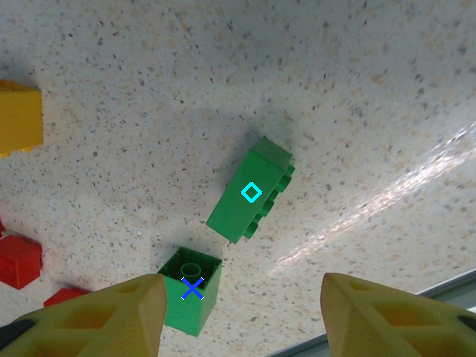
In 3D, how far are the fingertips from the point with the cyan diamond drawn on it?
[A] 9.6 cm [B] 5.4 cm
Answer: B
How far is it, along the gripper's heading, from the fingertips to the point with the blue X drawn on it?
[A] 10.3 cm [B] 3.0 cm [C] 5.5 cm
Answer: C
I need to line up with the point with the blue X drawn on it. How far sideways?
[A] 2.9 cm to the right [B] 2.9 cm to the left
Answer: B
